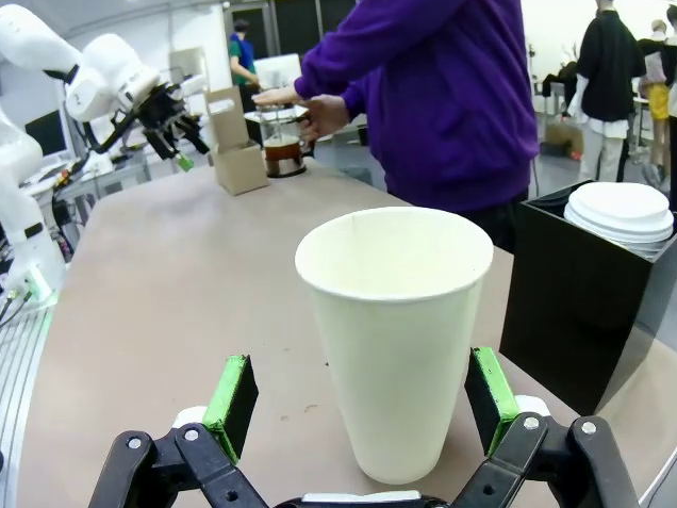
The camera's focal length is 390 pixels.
What's the camera depth reading for the upright cup located at [394, 339] (cm)?
The upright cup located at [394, 339] sits about 14.6 cm away.

At what distance from the camera does the dark drink located at [282, 160] appear (cm)?
Roughly 85.8 cm from the viewpoint.

How far is the spot at [212, 169] from me, looking through this camera (cm)?
102.8 cm, roughly.

